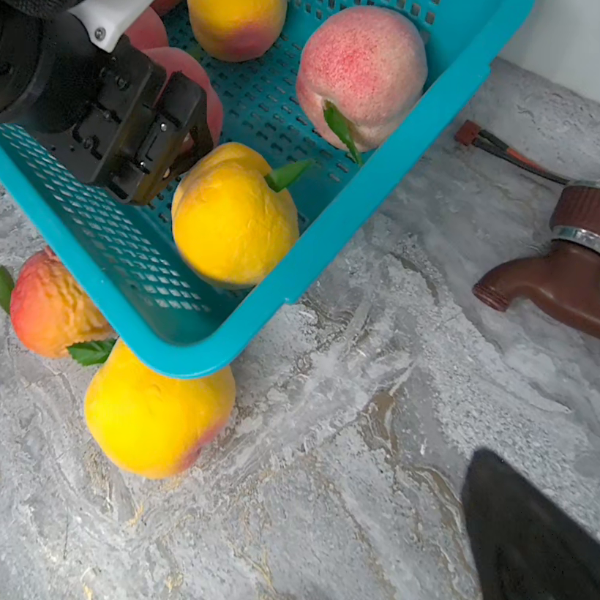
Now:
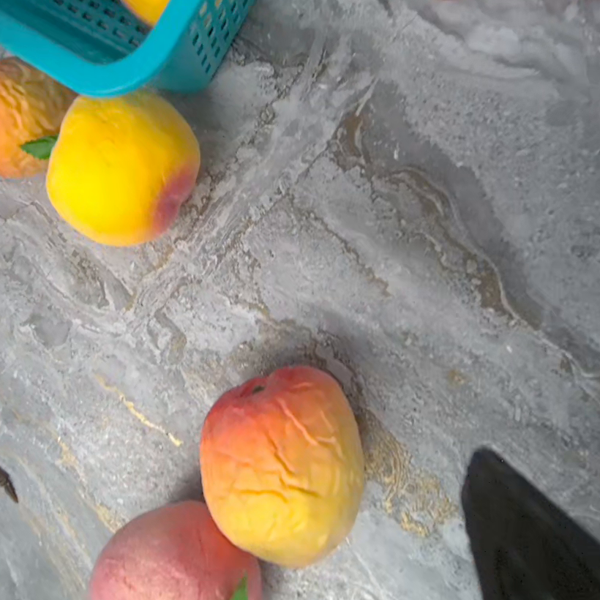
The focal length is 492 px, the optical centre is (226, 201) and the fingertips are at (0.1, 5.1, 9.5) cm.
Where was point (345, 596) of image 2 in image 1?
out of view
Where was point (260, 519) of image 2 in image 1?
out of view
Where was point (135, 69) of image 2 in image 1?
[194, 364]
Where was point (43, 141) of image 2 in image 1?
[90, 347]
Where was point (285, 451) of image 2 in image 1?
out of view
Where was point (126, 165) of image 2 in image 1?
[167, 417]
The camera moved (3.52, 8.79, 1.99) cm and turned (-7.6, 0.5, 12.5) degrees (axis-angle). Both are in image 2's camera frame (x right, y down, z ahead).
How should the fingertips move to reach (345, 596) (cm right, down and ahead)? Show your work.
Same point in image 1: out of view, so can't triangulate
Depth: about 23.1 cm
Right of the camera: about 5.6 cm
Down from the camera: about 17.3 cm
From the fingertips = (right, down, depth) - fingertips = (5.6, 17.3, 23.1) - (0.1, 5.1, 9.5) = (5.5, 12.2, 13.6) cm
Is that point where the fingertips would close? no
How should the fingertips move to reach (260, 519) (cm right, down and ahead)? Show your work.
Same point in image 1: out of view, so can't triangulate
Depth: about 18.8 cm
Right of the camera: about 1.3 cm
Down from the camera: about 11.3 cm
From the fingertips = (right, down, depth) - fingertips = (1.3, 11.3, 18.8) - (0.1, 5.1, 9.5) = (1.2, 6.2, 9.3) cm
Is that point where the fingertips would close? no
